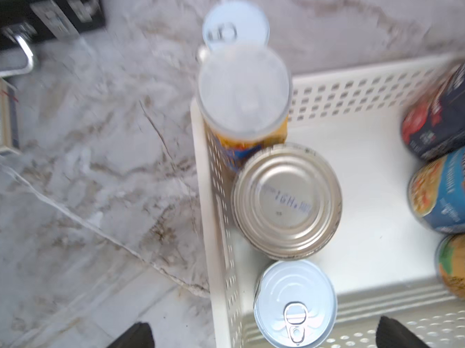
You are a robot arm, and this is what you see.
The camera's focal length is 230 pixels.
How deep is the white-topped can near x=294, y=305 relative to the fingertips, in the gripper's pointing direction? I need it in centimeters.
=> 8.4 cm ahead.
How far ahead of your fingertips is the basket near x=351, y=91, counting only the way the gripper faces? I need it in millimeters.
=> Looks like 214 mm.
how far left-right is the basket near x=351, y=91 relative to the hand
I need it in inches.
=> Close to 3.7 in right.
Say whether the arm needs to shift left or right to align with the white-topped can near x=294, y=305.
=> Pretty sure it's right.
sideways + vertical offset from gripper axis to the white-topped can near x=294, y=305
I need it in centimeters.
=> Go 2.6 cm right and 8.4 cm down.
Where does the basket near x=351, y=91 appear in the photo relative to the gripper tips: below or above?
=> In the photo, the basket near x=351, y=91 is above the gripper tips.
